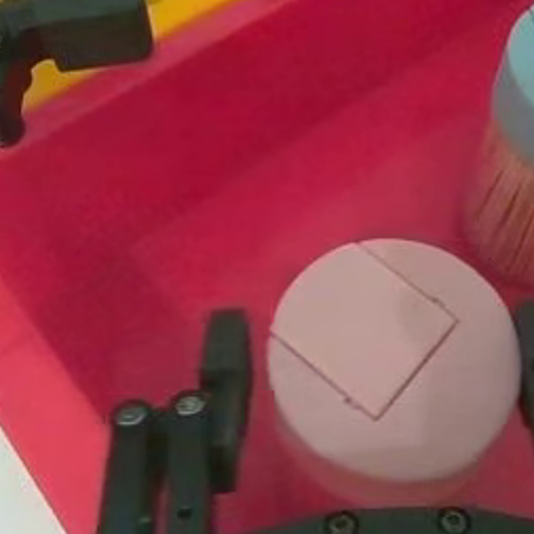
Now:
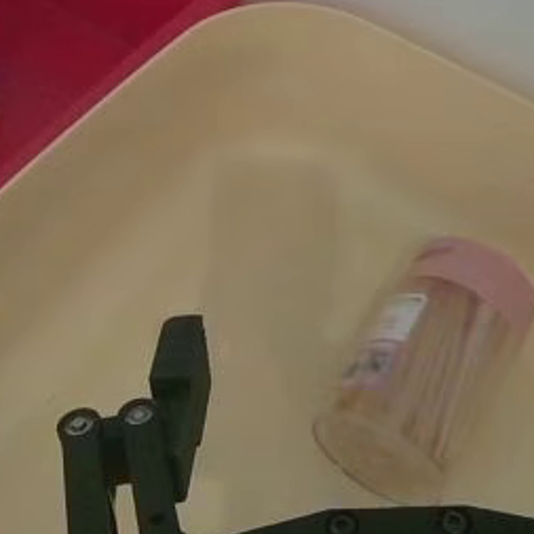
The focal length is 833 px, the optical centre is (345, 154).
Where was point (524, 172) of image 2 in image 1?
out of view
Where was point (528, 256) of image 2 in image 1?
out of view
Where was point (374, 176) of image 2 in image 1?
out of view
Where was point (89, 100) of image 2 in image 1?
out of view
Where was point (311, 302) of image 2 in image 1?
out of view
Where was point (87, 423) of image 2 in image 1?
on the gripper
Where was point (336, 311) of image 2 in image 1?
out of view
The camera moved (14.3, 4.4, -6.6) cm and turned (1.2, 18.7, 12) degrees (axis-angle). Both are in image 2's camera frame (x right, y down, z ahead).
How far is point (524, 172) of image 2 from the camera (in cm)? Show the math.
Match in image 1: out of view, so can't triangulate
Depth: about 31.5 cm
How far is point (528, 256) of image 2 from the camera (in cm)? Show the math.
Match in image 1: out of view, so can't triangulate
Depth: about 33.7 cm
